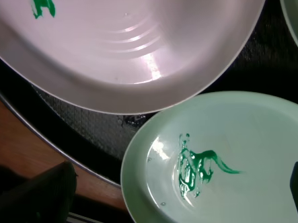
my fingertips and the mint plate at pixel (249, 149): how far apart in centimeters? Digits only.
9.9
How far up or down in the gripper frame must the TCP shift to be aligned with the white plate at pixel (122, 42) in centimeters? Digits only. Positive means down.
-4.5
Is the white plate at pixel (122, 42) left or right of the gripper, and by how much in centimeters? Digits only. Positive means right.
-4.1
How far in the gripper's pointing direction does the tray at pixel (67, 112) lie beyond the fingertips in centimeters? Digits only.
10.6
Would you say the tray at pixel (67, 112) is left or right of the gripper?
left
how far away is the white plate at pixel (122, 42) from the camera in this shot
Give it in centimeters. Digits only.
15.4
